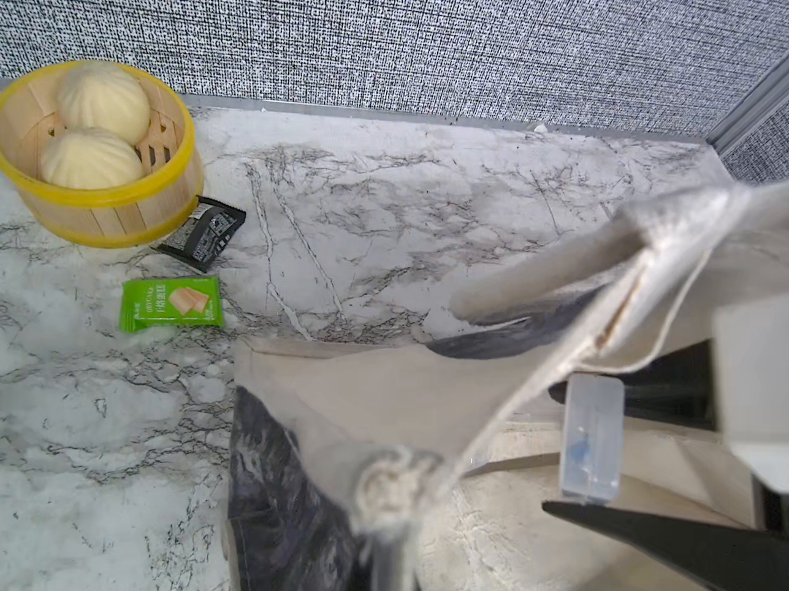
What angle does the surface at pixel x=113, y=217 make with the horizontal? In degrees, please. 87°
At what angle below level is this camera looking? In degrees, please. 55°
